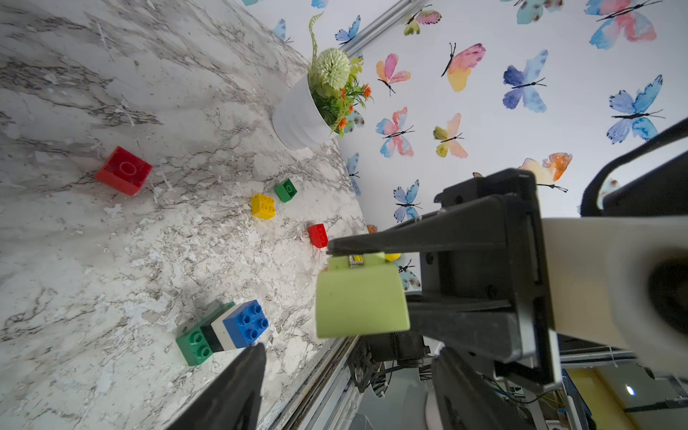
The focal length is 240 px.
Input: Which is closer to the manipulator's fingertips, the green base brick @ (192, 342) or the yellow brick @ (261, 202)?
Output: the green base brick
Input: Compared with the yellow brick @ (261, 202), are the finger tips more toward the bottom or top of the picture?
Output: bottom
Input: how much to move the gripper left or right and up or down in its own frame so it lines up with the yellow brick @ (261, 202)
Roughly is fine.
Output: 14 cm left; 7 cm down
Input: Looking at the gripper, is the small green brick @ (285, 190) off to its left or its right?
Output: left
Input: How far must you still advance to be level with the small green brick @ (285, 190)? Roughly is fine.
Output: 36 cm
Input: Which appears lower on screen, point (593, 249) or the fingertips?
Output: the fingertips
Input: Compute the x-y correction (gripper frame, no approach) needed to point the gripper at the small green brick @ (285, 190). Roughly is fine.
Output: 11 cm left; 7 cm down
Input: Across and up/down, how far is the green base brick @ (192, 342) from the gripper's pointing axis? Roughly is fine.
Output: 16 cm left; 13 cm down
